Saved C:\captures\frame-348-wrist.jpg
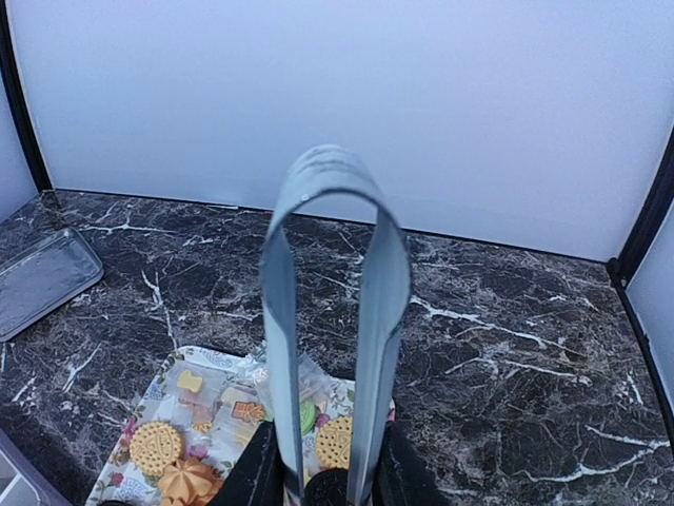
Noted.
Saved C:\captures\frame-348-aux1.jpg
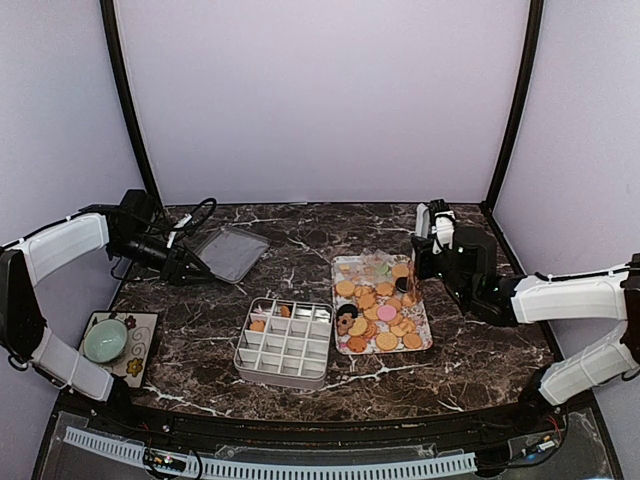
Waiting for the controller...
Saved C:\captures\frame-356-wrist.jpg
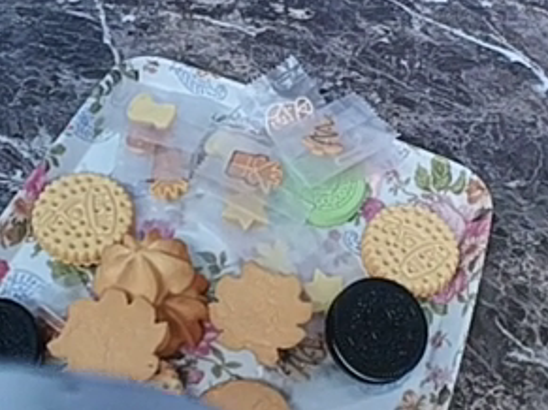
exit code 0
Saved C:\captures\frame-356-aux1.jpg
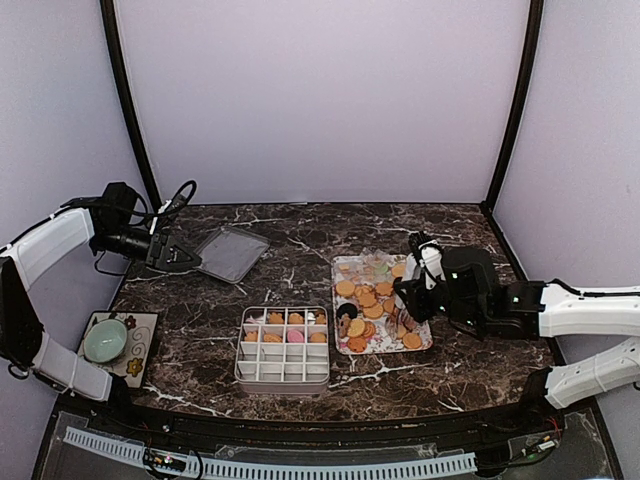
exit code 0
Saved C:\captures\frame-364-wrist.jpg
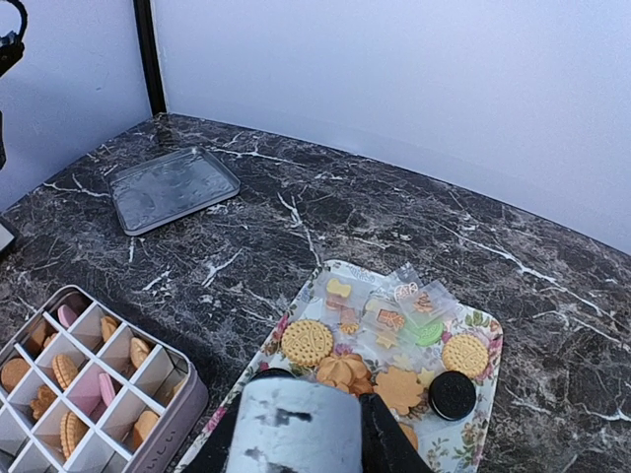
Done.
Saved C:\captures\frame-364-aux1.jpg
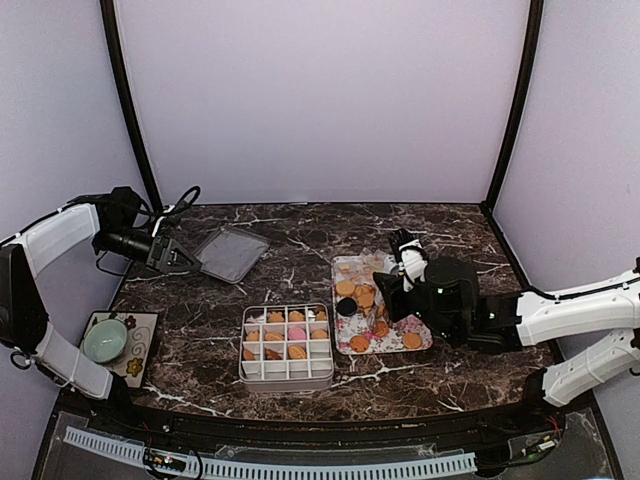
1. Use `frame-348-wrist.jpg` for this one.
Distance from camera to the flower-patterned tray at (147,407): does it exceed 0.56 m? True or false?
False.
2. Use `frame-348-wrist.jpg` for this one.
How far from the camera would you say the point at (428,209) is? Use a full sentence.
The estimated depth of the point at (428,209) from the camera is 0.510 m.
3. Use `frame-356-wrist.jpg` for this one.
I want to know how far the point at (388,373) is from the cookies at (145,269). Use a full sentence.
Taking depth into account, the point at (388,373) and the cookies at (145,269) are 0.109 m apart.
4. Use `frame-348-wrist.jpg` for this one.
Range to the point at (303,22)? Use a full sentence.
The point at (303,22) has a depth from the camera of 0.391 m.
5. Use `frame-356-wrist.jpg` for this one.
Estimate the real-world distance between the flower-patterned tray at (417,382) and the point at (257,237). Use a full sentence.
In the real scene, the flower-patterned tray at (417,382) and the point at (257,237) are separated by 0.098 m, point to point.
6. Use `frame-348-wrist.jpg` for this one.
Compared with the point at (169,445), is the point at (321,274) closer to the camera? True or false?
False.
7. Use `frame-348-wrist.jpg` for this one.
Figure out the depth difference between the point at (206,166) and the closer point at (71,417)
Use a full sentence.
Relative to the camera, the point at (206,166) is deeper than the point at (71,417) by 0.293 m.
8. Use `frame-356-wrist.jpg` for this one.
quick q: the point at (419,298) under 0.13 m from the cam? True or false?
False.
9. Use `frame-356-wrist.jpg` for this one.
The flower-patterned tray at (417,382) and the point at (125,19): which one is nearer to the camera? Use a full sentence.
Of the flower-patterned tray at (417,382) and the point at (125,19), nearest the camera position is the flower-patterned tray at (417,382).
